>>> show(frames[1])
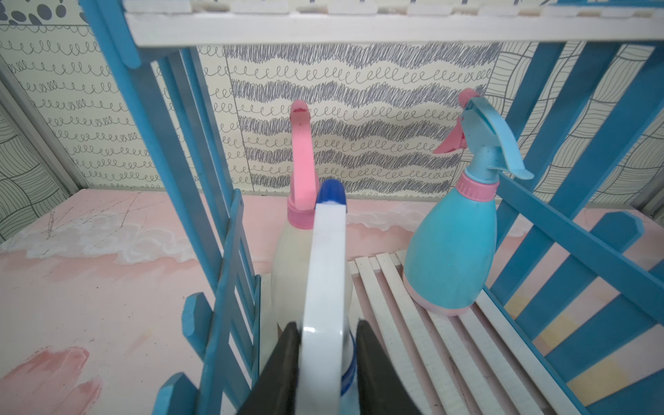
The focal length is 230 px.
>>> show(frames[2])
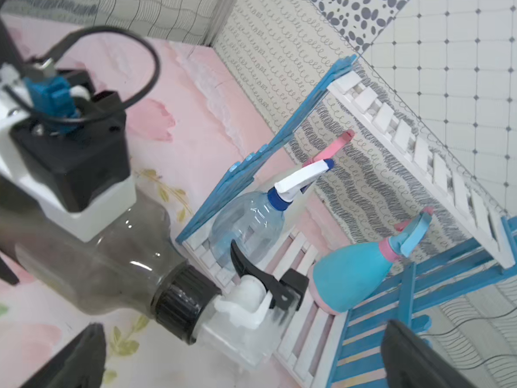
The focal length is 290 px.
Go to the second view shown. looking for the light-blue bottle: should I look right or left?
right
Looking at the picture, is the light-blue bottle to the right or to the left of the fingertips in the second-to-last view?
right
